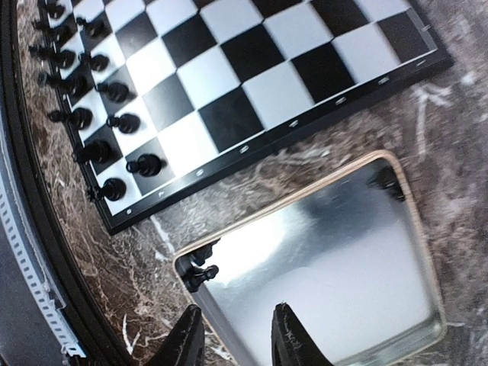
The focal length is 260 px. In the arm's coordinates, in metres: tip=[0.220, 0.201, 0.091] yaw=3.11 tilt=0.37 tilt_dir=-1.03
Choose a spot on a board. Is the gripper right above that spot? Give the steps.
Board: at (231, 80)
Where the gripper would land: (264, 242)
Offset right in the image ≈ -0.018 m
Offset up in the image ≈ 0.106 m
Image right, in the arm's axes = (cos(yaw), sin(yaw)) = (cos(3.11), sin(3.11)) = (-1.000, 0.032)
Image up, in the arm's axes = (-sin(yaw), cos(yaw)) = (-0.032, -1.000)
Move = offset right × image right + offset up × image up = -0.018 × (-1.000, 0.032) + 0.106 × (-0.032, -1.000) = (0.015, -0.107) m
Target = tip + move = (0.220, 0.201) + (0.015, -0.107) = (0.235, 0.094) m
Length of the move = √(0.015² + (-0.107)²) = 0.108 m
Lined up (within 0.02 m)? 0.108 ≥ 0.02, so no
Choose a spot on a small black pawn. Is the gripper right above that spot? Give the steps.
Small black pawn: at (127, 123)
Where the gripper would land: (264, 242)
Offset right in the image ≈ -0.088 m
Offset up in the image ≈ 0.082 m
Image right, in the arm's axes = (cos(yaw), sin(yaw)) = (cos(3.11), sin(3.11)) = (-1.000, 0.032)
Image up, in the arm's axes = (-sin(yaw), cos(yaw)) = (-0.032, -1.000)
Move = offset right × image right + offset up × image up = -0.088 × (-1.000, 0.032) + 0.082 × (-0.032, -1.000) = (0.085, -0.085) m
Target = tip + move = (0.220, 0.201) + (0.085, -0.085) = (0.305, 0.116) m
Length of the move = √(0.085² + (-0.085)²) = 0.120 m
Lined up (within 0.02 m)? 0.120 ≥ 0.02, so no
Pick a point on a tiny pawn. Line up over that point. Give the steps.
Tiny pawn: at (116, 91)
Where the gripper would land: (264, 242)
Offset right in the image ≈ -0.099 m
Offset up in the image ≈ 0.106 m
Image right, in the arm's axes = (cos(yaw), sin(yaw)) = (cos(3.11), sin(3.11)) = (-1.000, 0.032)
Image up, in the arm's axes = (-sin(yaw), cos(yaw)) = (-0.032, -1.000)
Move = offset right × image right + offset up × image up = -0.099 × (-1.000, 0.032) + 0.106 × (-0.032, -1.000) = (0.096, -0.109) m
Target = tip + move = (0.220, 0.201) + (0.096, -0.109) = (0.316, 0.092) m
Length of the move = √(0.096² + (-0.109)²) = 0.145 m
Lined up already (within 0.02 m)? 0.145 ≥ 0.02, so no
